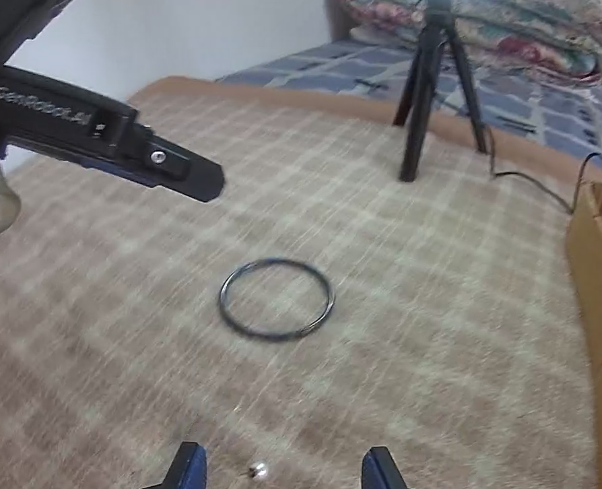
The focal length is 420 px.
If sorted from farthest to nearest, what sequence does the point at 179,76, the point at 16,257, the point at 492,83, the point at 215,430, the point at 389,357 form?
the point at 492,83
the point at 179,76
the point at 16,257
the point at 389,357
the point at 215,430

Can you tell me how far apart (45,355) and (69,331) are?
0.92 inches

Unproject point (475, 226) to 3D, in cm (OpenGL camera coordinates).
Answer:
(14.0, 2.0, -31.7)

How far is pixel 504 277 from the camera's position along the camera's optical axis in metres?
0.267

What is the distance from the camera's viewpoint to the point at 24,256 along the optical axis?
31.1 cm

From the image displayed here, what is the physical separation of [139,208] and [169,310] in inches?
5.58

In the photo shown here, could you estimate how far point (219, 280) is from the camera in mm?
269

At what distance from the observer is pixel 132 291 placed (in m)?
0.265

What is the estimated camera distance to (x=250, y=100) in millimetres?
573

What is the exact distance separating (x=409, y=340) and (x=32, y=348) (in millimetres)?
241

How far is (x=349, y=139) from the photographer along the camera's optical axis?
449 millimetres

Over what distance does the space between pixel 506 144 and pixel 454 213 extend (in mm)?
210

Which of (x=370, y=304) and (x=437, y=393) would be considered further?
(x=370, y=304)

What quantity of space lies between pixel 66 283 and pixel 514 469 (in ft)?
1.037

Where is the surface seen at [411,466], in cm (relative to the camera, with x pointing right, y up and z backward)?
(5.2, -9.8, -16.3)

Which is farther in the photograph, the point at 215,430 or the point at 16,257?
the point at 16,257

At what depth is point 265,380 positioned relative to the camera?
0.205 m

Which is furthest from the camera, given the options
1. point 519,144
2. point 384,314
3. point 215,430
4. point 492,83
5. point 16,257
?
point 492,83

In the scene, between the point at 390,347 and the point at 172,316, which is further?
the point at 172,316

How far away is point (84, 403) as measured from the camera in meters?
0.195

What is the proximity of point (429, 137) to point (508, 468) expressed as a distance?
1.255 feet

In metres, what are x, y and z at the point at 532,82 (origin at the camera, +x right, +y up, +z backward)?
(0.576, 0.445, -0.881)

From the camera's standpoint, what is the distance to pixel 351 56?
93.5 cm
